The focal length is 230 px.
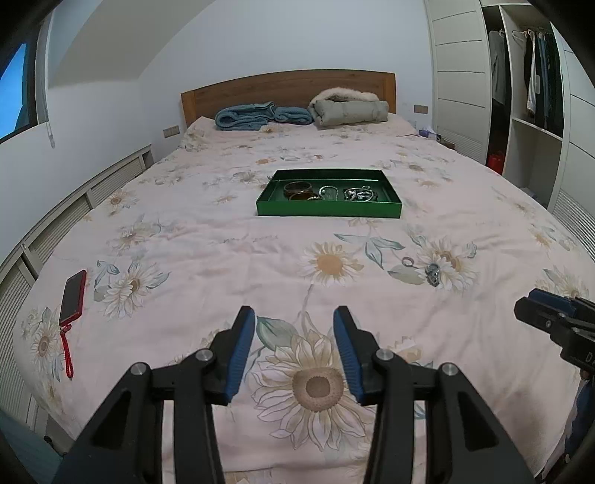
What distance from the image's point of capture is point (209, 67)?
1.371 meters

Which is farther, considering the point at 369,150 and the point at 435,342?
the point at 369,150

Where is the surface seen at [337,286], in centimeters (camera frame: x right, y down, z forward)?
(5.9, 4.8, 30.5)

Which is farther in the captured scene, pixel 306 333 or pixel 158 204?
pixel 158 204

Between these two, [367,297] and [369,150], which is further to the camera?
[369,150]

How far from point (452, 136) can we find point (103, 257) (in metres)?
2.462

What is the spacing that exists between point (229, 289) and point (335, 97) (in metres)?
1.575

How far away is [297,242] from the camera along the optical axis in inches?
15.37

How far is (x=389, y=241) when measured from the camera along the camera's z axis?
36.9 cm

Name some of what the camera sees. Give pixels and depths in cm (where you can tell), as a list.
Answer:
- green tray [328, 213]: 44.9 cm
- open wardrobe [528, 97]
- silver ring [408, 261]
- rolled grey coat [350, 109]: 125.6 cm
- dark metal ornament [432, 271]: 30.6 cm
- red strap [68, 358]

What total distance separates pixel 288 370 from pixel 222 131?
1580 mm

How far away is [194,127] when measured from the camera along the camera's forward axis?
54.92 inches

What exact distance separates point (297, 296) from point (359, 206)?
0.767 feet

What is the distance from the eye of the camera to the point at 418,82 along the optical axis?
4.859 ft

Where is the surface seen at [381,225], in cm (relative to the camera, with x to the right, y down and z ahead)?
(16.4, -4.8, 41.0)

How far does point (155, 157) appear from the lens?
5.966ft

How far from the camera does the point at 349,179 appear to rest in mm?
607

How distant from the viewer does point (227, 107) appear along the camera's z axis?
1.576 metres
